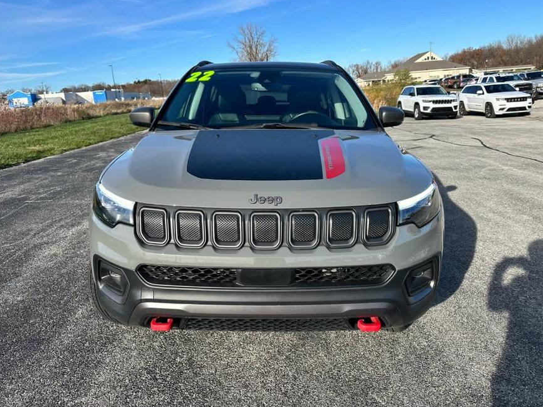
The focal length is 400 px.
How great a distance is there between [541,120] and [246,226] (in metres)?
18.6

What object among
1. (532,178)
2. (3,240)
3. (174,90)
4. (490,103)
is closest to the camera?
(174,90)

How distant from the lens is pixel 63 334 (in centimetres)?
254

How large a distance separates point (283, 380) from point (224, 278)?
2.25 ft

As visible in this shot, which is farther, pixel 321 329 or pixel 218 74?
pixel 218 74

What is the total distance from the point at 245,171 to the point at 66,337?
63.2 inches

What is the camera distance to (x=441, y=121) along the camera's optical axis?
19175 mm

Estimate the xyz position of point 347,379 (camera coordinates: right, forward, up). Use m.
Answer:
(0.41, 2.15, -0.95)

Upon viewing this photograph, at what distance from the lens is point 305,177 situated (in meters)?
2.01

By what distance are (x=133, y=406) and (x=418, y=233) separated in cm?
167

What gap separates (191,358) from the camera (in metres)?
2.32

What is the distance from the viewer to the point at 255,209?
1880 mm

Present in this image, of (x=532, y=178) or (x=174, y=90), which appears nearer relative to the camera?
(x=174, y=90)

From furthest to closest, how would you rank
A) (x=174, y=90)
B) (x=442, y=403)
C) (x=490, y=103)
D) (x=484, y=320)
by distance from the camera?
1. (x=490, y=103)
2. (x=174, y=90)
3. (x=484, y=320)
4. (x=442, y=403)

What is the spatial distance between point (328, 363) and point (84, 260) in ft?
8.33

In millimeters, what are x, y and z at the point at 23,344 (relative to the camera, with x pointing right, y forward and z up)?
(-1542, 2447, -875)

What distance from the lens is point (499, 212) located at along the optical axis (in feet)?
16.5

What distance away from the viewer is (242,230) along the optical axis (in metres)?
1.89

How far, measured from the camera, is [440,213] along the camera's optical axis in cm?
223

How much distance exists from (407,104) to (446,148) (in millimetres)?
12852

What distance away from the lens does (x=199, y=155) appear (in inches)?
91.6

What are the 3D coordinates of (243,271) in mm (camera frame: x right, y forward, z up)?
(-134, 1892, -324)

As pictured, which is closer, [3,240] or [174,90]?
[174,90]
